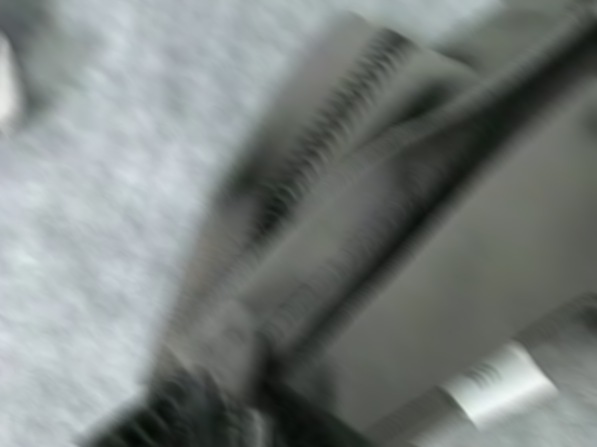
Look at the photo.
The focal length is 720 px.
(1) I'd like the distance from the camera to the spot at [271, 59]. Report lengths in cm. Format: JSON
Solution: {"estimate_cm": 18.8}
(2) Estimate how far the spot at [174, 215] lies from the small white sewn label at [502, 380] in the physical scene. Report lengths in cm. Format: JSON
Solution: {"estimate_cm": 9.4}
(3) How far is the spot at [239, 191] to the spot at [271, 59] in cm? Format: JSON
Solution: {"estimate_cm": 3.7}
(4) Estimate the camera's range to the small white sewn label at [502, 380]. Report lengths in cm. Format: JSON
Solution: {"estimate_cm": 18.0}
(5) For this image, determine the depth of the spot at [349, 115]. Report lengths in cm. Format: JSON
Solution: {"estimate_cm": 17.4}
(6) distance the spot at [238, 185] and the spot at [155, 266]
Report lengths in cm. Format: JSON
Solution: {"estimate_cm": 3.6}
